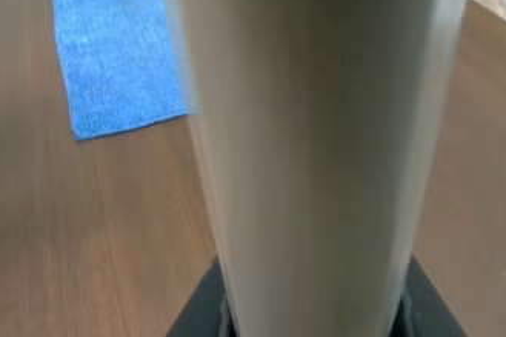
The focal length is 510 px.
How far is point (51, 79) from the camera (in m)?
0.46
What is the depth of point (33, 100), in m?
0.43
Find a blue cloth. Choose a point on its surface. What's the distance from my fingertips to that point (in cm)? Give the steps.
Where the fingertips would meet: pixel (312, 279), depth ≈ 9.7 cm
Blue cloth: pixel (109, 11), depth ≈ 56.5 cm
Forward = object depth - fingertip depth = 56.5 - 9.7 = 46.8 cm
Right of the fingertips ≈ -22.6 cm
Down from the fingertips ≈ -13.5 cm
Distance = sqrt(forward^2 + right^2 + down^2) = sqrt(46.8^2 + (-22.6)^2 + (-13.5)^2) = 53.7 cm
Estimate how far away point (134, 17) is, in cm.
55.6
